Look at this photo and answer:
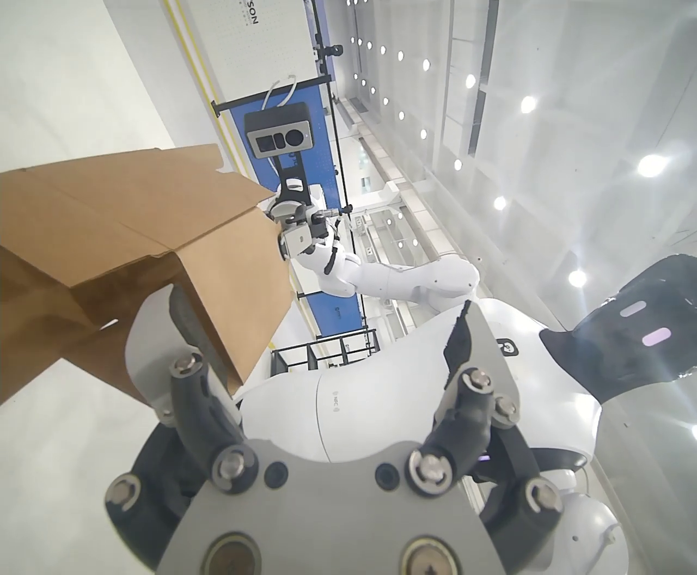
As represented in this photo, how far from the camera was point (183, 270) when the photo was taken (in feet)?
0.354

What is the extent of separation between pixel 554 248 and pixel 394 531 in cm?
549.5

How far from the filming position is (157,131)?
1.600ft

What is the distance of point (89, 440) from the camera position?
9.74 inches

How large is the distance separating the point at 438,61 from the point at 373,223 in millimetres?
3471

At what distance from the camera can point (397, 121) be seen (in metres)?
6.645

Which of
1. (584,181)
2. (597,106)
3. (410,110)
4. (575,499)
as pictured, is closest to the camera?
(575,499)

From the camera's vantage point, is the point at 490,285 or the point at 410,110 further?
the point at 410,110

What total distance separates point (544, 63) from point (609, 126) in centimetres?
134.1

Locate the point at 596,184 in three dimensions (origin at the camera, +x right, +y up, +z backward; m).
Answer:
(3.704, 1.519, -3.389)

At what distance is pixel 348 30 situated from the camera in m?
5.776

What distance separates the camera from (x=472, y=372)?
0.077 metres

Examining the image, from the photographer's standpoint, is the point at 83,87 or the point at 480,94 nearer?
the point at 83,87

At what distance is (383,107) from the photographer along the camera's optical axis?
21.998ft

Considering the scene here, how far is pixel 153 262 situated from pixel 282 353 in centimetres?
305.3

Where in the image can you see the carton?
(136,245)

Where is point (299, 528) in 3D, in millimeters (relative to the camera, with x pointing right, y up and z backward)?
(-7, -46, -48)

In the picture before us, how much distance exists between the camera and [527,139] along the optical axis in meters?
4.058
